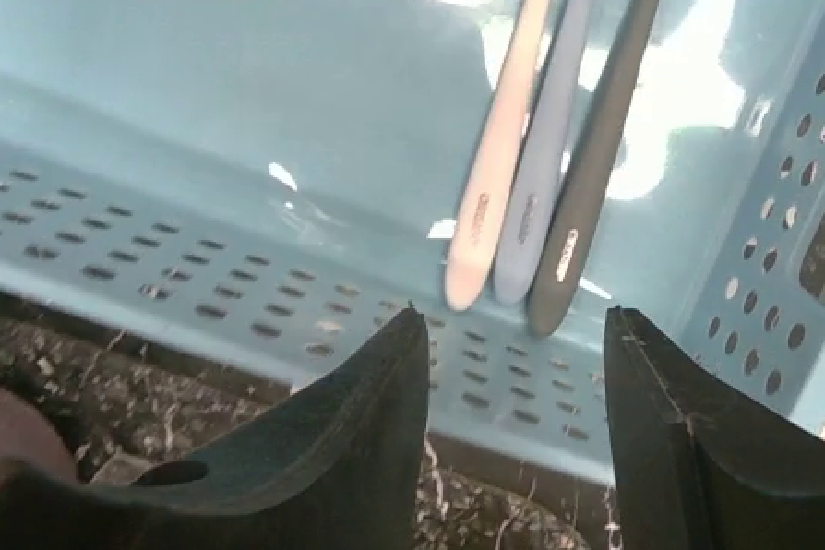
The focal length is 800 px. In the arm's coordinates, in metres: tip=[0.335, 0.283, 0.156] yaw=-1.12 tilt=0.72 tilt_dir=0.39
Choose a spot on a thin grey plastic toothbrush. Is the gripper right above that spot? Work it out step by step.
Thin grey plastic toothbrush: at (576, 215)
Where the gripper would land: (480, 213)
Error right in the picture ≈ 0.034 m
Error up in the picture ≈ -0.002 m
Picture right, in the arm's axes = (cos(yaw), sin(yaw)) = (cos(-1.12), sin(-1.12)) = (0.436, -0.900)
Picture up, in the arm's axes = (-sin(yaw), cos(yaw)) = (0.900, 0.436)
Move = error right * picture right + error up * picture up = 0.034 * (0.436, -0.900) + (-0.002) * (0.900, 0.436) = (0.013, -0.031) m
New position = tip + move = (0.335, 0.283) + (0.013, -0.031) = (0.348, 0.252) m
Distance to move = sqrt(0.013^2 + (-0.031)^2) = 0.034 m
Lined up (within 0.02 m)? 0.034 >= 0.02, so no
